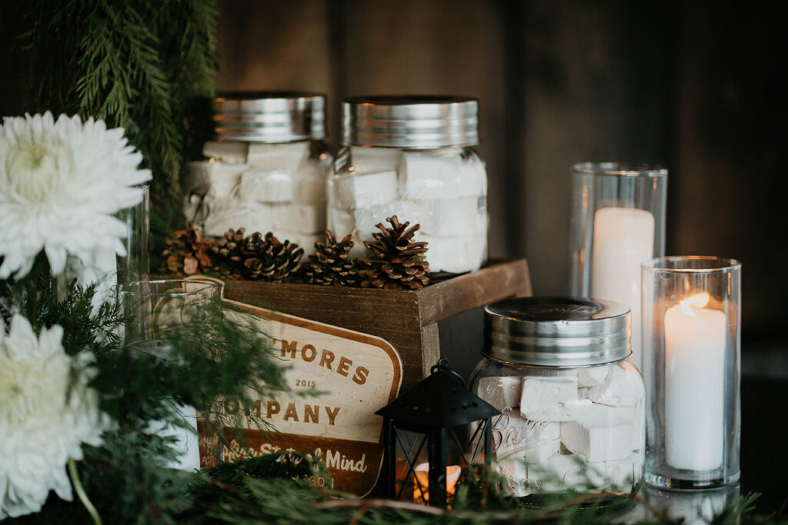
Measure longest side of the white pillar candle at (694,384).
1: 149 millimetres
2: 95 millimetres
1
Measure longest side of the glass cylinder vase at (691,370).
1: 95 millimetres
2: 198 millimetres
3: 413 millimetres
2
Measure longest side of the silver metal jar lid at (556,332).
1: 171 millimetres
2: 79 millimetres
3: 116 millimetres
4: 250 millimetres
3
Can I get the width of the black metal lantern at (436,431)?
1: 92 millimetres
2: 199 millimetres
1
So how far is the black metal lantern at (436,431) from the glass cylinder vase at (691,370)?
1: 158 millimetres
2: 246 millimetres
2
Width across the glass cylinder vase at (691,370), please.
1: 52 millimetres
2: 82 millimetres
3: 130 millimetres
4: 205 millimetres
2
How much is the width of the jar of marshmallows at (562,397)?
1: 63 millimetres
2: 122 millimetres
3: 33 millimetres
2
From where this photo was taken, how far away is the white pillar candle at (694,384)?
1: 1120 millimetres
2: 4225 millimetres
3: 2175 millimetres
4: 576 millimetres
1
